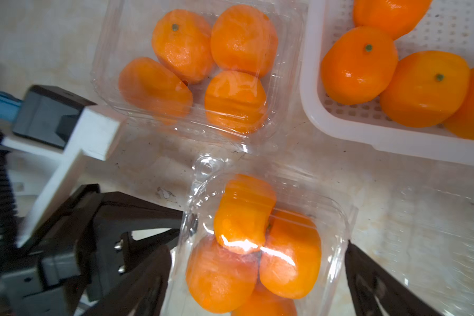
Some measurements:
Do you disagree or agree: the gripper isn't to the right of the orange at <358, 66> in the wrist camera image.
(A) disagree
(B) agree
(B)

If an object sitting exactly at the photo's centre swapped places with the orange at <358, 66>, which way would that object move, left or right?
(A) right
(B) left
(A)

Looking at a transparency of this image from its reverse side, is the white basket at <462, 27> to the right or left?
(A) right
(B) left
(B)

